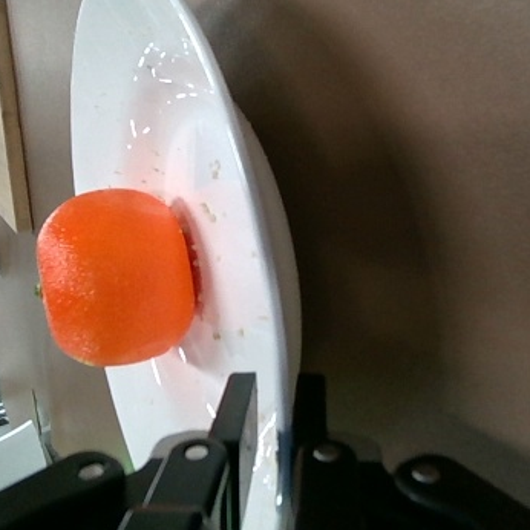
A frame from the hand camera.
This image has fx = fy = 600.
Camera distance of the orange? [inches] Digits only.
8.3

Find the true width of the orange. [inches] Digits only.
2.3

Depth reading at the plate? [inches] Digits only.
9.1

